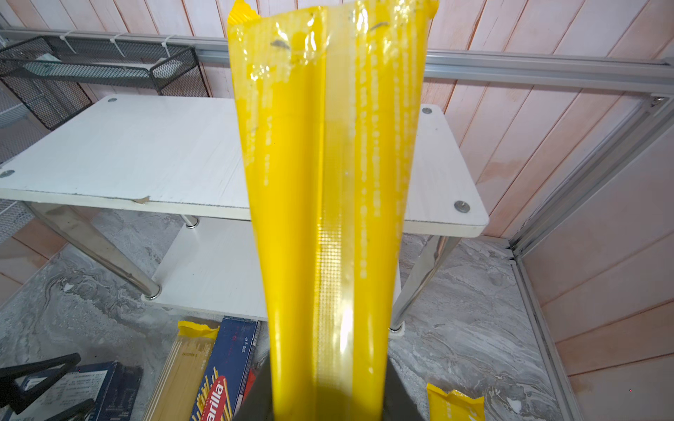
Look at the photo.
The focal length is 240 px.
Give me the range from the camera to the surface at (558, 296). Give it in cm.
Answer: roughly 49.8 cm
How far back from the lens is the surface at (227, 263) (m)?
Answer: roughly 0.496 m
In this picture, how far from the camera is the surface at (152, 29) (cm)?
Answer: roughly 45.4 cm
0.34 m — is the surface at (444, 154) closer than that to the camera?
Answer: yes
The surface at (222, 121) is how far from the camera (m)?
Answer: roughly 0.308 m
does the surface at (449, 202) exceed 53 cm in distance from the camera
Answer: no
